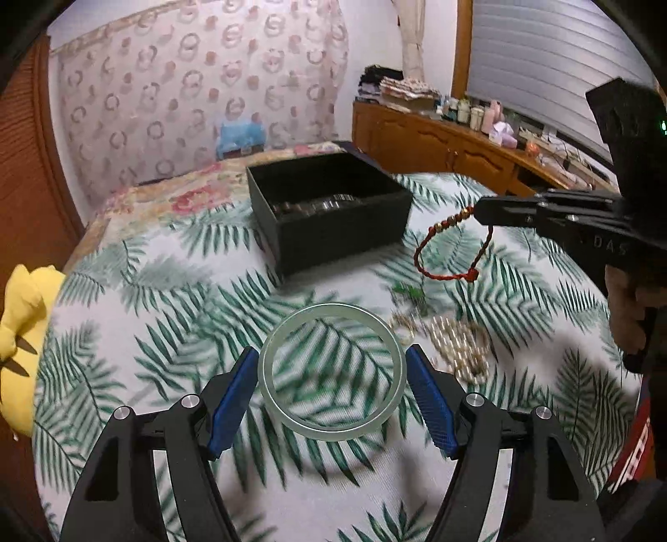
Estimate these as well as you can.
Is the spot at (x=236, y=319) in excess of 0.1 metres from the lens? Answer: Yes.
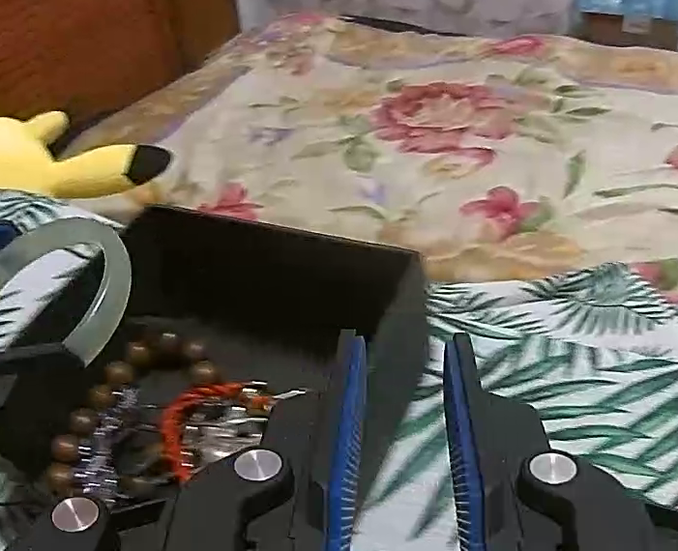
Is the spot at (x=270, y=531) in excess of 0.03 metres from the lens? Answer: Yes.
